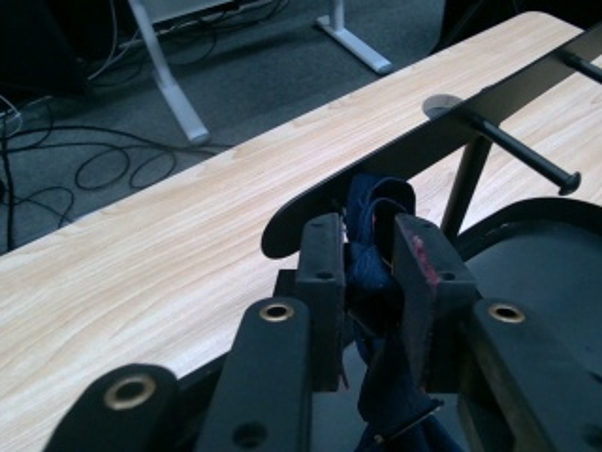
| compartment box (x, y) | Can't see any compartment box. |
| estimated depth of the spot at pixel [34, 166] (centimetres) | 138.0 |
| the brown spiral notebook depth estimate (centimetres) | No brown spiral notebook in view. |
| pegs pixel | [520, 155] |
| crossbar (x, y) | [456, 132] |
